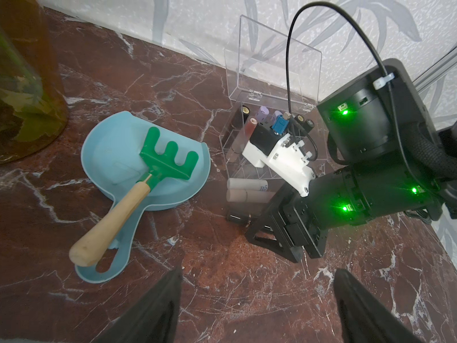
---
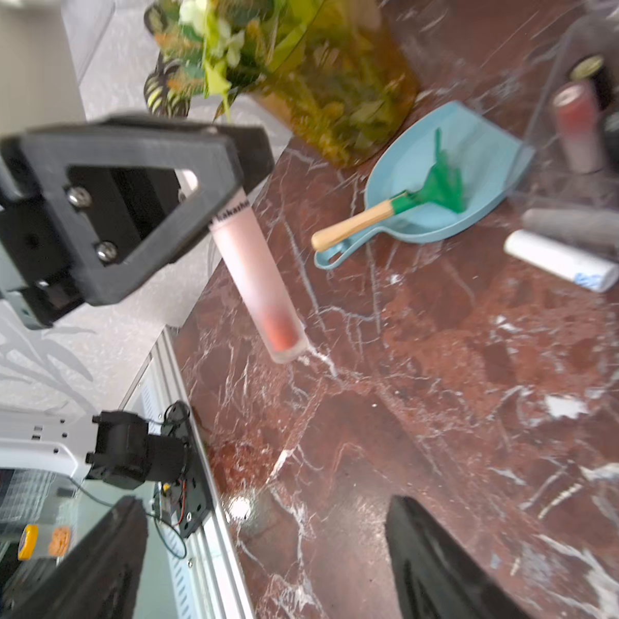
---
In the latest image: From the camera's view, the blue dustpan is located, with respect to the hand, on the right.
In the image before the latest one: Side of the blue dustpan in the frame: left.
